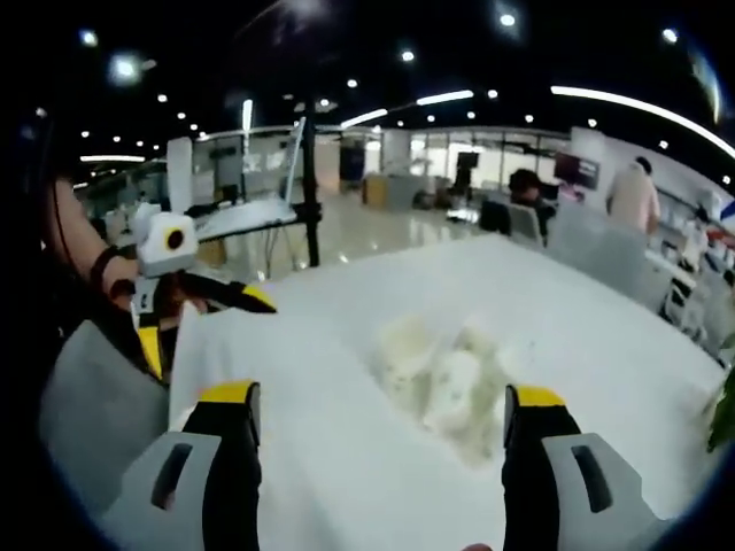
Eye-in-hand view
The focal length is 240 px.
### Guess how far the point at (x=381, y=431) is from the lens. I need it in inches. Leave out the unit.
9.7

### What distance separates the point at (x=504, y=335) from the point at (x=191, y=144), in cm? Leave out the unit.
671.2

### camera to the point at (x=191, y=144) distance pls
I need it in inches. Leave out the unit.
150.2

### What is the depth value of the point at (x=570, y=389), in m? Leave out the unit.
0.270

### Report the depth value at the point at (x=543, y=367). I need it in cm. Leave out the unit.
32.2

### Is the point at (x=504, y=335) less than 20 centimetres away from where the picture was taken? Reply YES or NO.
NO

